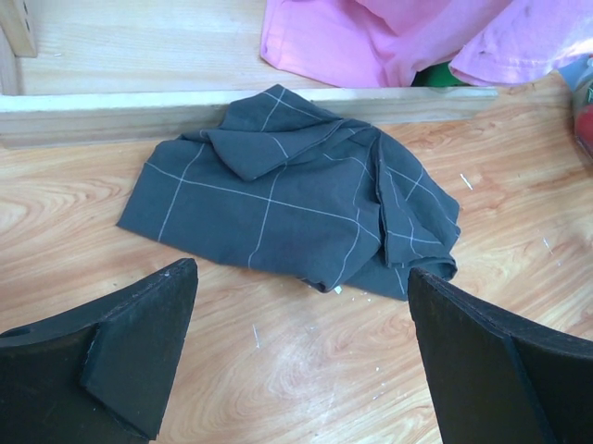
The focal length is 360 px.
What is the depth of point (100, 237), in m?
0.31
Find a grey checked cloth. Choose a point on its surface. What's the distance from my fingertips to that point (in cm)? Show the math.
Where the fingertips would meet: at (300, 270), depth ≈ 14.9 cm
Grey checked cloth: at (297, 190), depth ≈ 34.5 cm
Ahead = object depth - fingertip depth = 34.5 - 14.9 = 19.6 cm
Right of the fingertips ≈ -0.3 cm
Down from the fingertips ≈ -5.2 cm
Total distance = sqrt(ahead^2 + right^2 + down^2) = sqrt(19.6^2 + (-0.3)^2 + (-5.2)^2) = 20.3 cm
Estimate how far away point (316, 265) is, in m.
0.31
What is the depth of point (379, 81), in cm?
47.9
